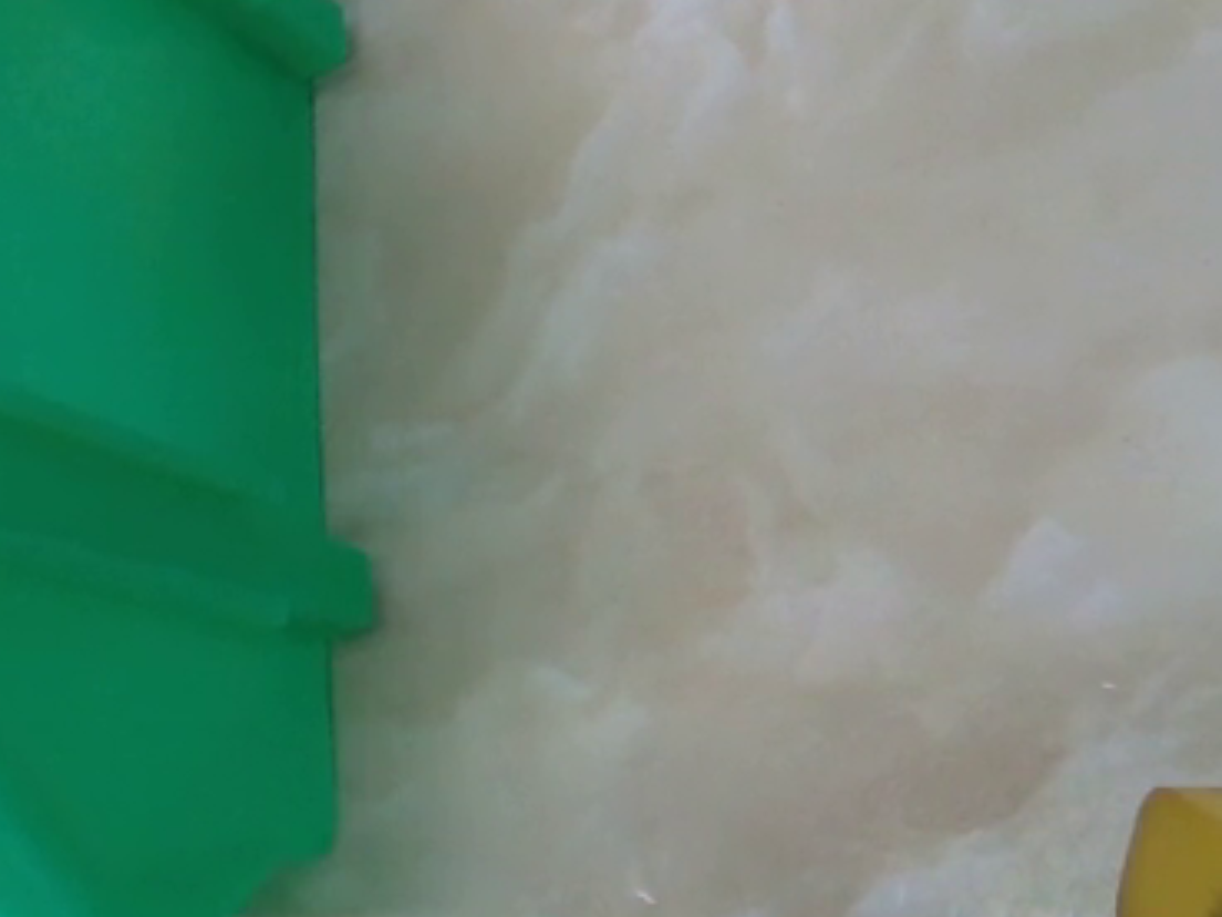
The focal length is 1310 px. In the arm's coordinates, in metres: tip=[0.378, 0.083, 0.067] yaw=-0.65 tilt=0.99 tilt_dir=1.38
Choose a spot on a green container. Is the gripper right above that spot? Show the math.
Green container: pixel (84, 553)
Going straight down, the gripper lands at: (789, 872)
Gap right in the image ≈ -0.047 m
Gap up in the image ≈ 0.029 m
Image right, in the arm's axes = (cos(yaw), sin(yaw)) = (cos(-0.65), sin(-0.65)) = (0.796, -0.605)
Image up, in the arm's axes = (-sin(yaw), cos(yaw)) = (0.605, 0.796)
Move = gap right · image right + gap up · image up = -0.047 · (0.796, -0.605) + 0.029 · (0.605, 0.796) = (-0.020, 0.052) m
Target = tip + move = (0.378, 0.083) + (-0.020, 0.052) = (0.358, 0.135) m
Distance to move = √((-0.020)² + 0.052²) = 0.056 m
Lined up (within 0.02 m)? 0.056 ≥ 0.02, so no
